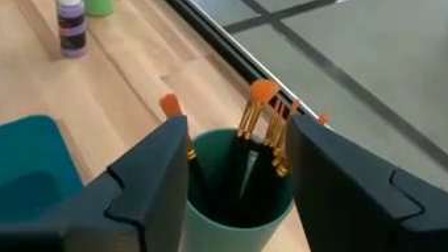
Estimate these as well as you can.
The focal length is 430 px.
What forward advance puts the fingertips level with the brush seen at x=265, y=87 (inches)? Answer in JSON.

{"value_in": 7.6}

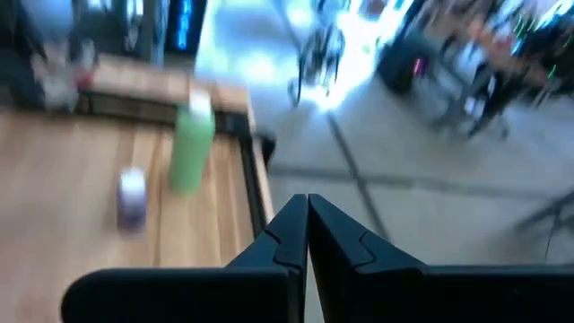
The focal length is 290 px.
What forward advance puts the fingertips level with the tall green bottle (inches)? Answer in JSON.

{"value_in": 10.6}

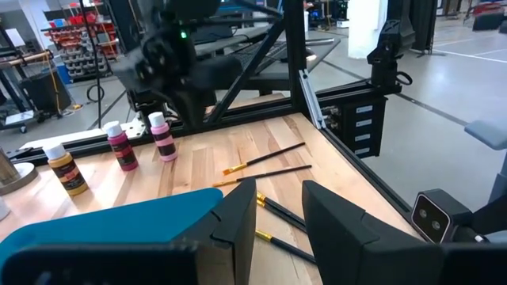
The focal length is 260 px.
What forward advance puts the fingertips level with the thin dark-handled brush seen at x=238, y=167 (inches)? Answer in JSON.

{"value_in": 13.2}

